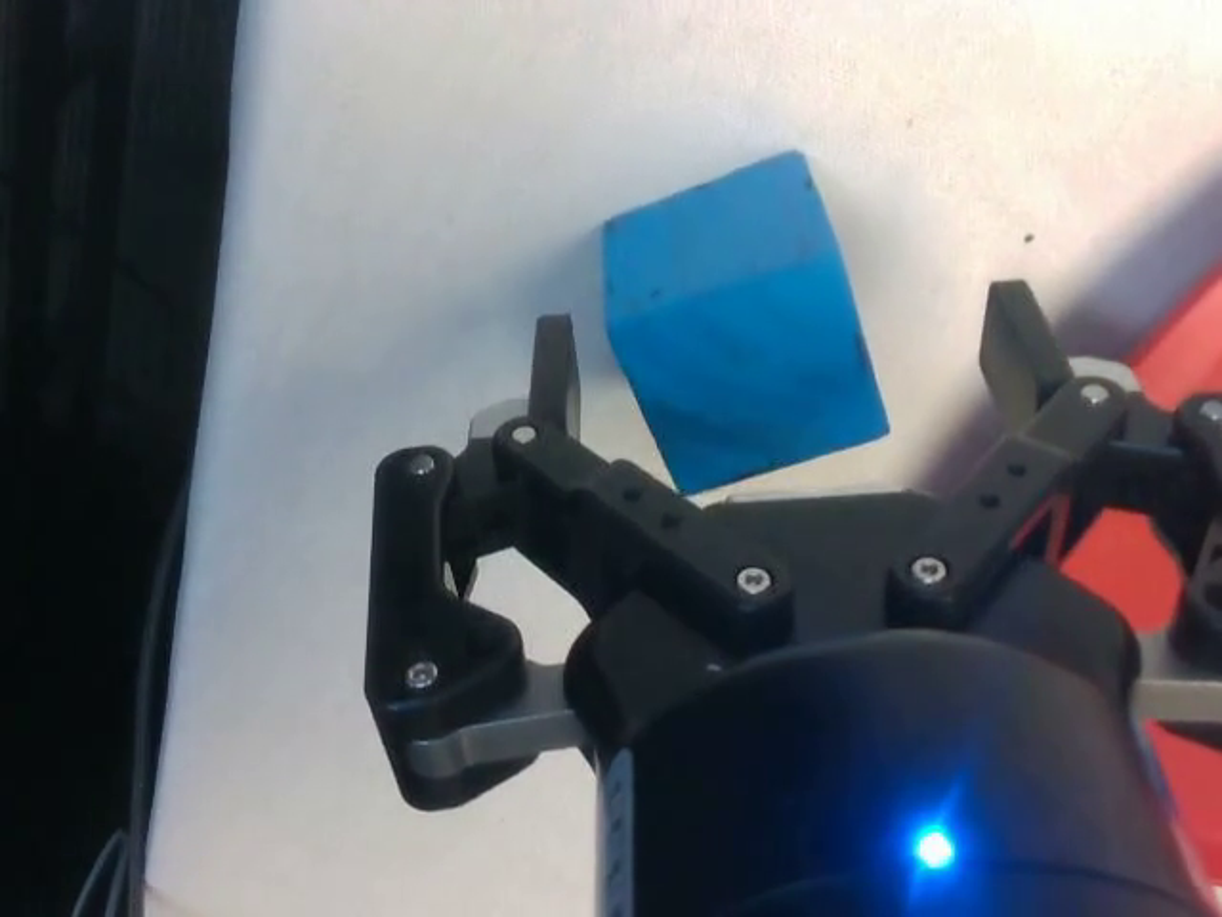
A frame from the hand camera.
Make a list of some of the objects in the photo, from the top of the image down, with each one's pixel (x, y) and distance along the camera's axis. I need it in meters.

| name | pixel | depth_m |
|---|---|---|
| blue cube | [732, 323] | 0.236 |
| red plastic object | [1119, 558] | 0.341 |

